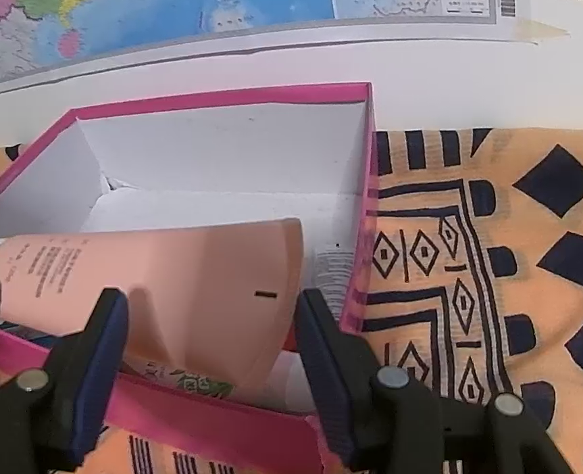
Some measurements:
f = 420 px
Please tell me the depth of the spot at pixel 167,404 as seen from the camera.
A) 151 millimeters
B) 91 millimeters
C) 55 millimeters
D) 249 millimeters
A)
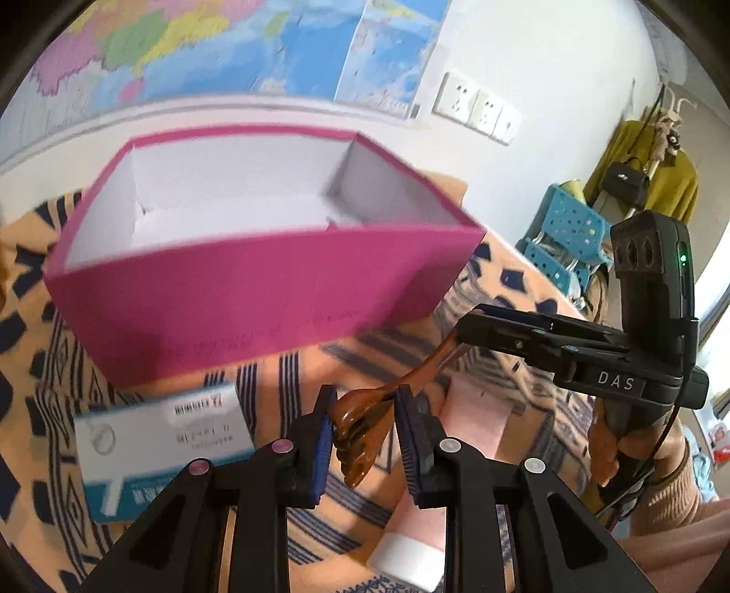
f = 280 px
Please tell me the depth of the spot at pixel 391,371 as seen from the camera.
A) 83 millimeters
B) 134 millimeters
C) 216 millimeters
C)
